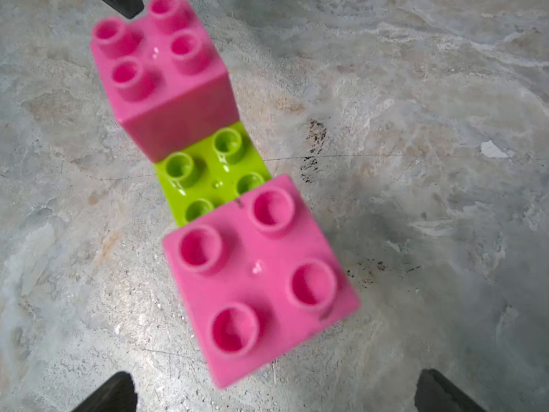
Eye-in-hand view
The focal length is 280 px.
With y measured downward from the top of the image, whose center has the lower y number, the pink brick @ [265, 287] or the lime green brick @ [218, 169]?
The lime green brick

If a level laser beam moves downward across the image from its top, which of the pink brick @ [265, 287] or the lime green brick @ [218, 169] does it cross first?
The lime green brick

